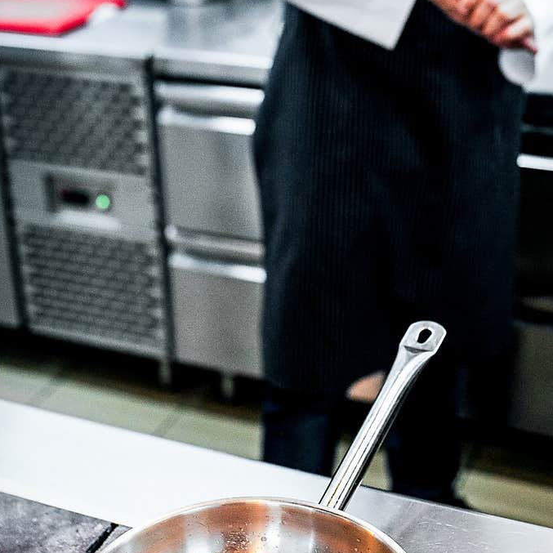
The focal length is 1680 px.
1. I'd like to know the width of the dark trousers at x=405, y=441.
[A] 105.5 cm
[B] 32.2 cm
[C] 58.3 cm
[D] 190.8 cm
[B]
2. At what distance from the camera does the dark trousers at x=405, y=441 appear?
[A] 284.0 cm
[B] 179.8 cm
[A]
